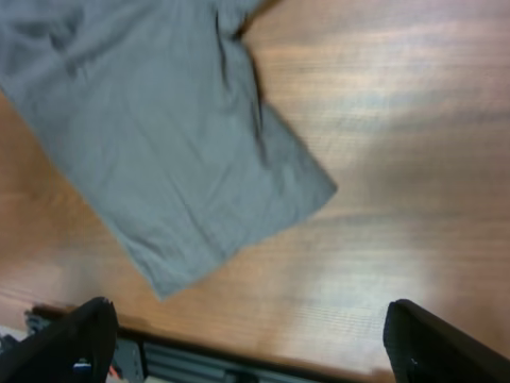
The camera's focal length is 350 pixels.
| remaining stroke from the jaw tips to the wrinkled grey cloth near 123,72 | 14.4 in |
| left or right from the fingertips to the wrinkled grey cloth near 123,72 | left |
